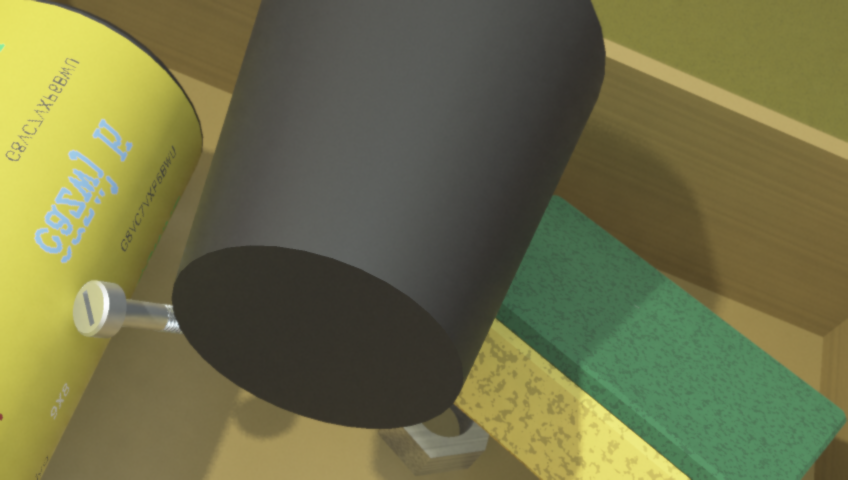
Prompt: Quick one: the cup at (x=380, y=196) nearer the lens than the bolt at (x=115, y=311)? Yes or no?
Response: Yes.

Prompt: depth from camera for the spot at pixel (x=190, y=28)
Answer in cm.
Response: 32.4 cm.

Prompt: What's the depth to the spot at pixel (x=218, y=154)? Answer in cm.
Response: 21.9 cm.

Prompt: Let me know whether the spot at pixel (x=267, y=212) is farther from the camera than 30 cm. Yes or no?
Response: No.

